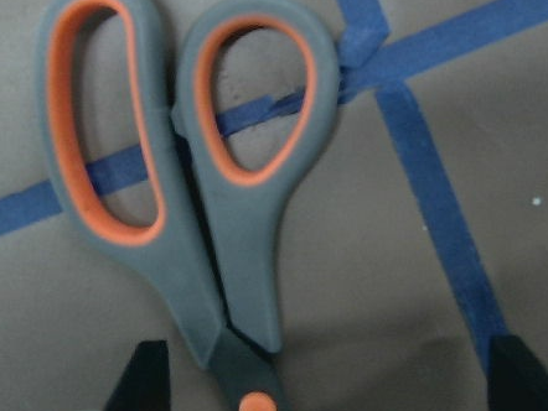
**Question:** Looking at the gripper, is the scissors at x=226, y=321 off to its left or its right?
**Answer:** Left.

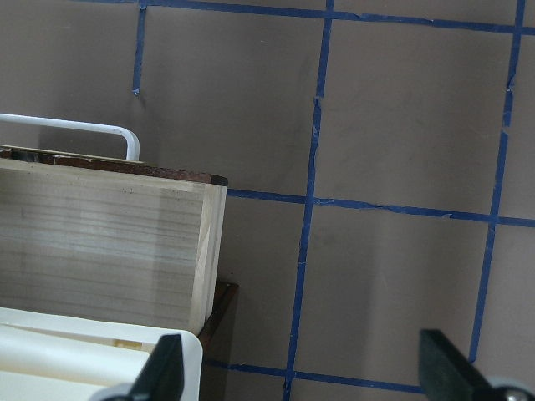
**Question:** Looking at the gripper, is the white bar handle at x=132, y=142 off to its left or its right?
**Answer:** Left.

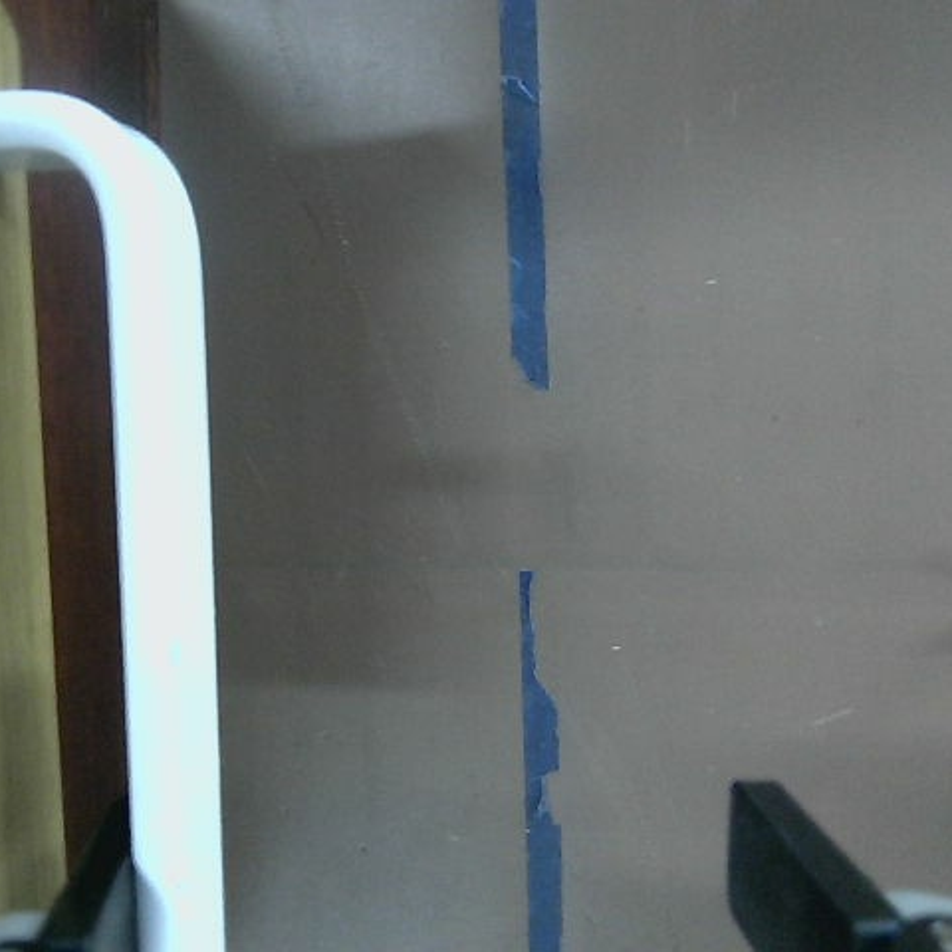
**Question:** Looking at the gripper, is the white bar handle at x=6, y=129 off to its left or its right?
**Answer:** Left.

